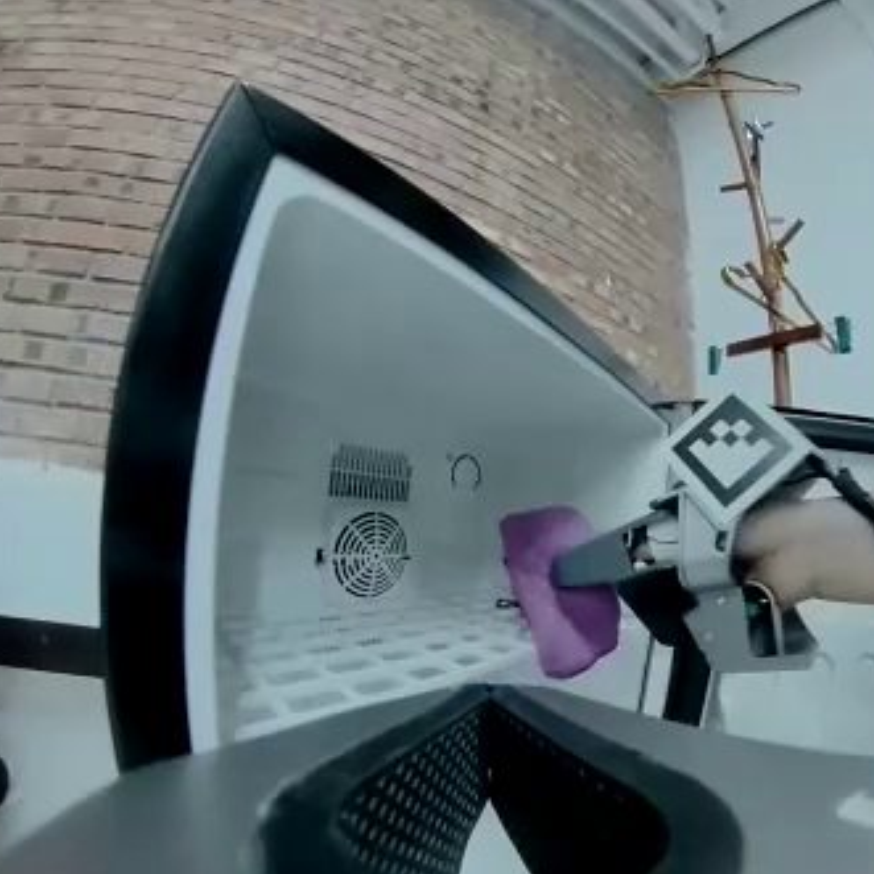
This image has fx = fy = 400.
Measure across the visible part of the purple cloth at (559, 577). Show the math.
Actual span: about 13.1 cm
Edges: (535, 511), (591, 665)
Span in the image = sqrt((591 - 535)^2 + (665 - 511)^2) = 164 px
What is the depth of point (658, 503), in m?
0.233
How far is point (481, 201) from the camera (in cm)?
91.2
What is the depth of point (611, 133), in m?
1.192
